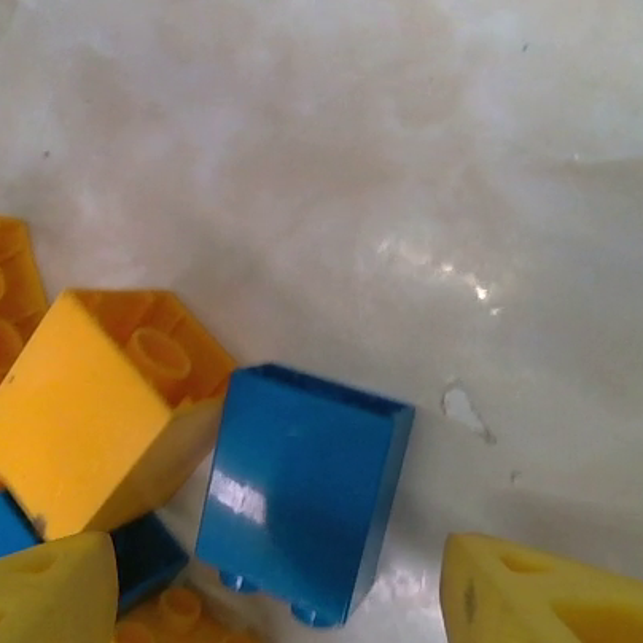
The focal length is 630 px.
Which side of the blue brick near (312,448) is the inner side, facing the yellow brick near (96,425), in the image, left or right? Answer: Left.
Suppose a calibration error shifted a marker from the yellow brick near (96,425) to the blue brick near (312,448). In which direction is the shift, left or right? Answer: Right.
